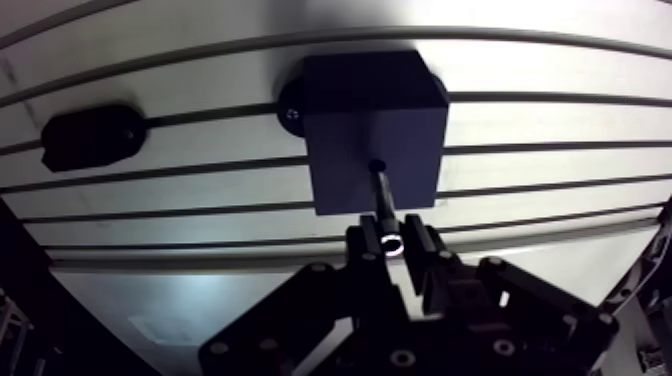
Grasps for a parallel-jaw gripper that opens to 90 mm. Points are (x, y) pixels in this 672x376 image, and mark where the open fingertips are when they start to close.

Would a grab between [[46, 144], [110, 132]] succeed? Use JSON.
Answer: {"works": false, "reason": "slips"}

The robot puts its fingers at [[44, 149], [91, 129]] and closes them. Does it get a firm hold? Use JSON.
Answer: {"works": false, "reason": "slips"}

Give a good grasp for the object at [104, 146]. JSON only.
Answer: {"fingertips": [[68, 101], [85, 171]]}

